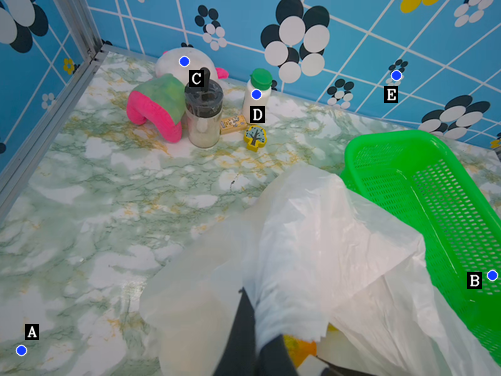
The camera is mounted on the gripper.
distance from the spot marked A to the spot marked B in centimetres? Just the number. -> 73.4
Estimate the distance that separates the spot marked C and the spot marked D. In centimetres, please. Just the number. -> 15.1
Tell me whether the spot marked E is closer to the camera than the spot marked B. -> no
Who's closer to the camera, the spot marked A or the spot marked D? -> spot marked A
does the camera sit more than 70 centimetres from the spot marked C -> no
